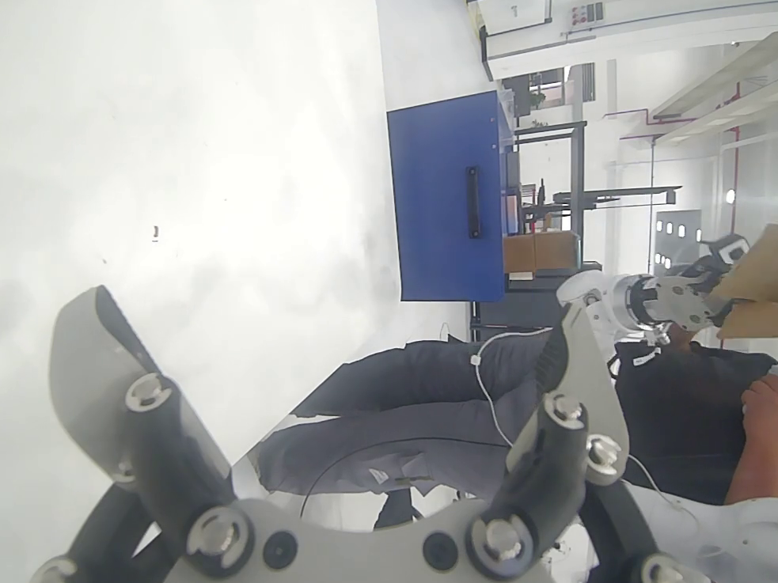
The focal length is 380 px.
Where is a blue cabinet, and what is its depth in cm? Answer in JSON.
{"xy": [447, 195], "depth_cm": 73.6}
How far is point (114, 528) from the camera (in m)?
0.075
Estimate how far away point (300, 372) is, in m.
0.436
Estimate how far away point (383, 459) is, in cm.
88.3
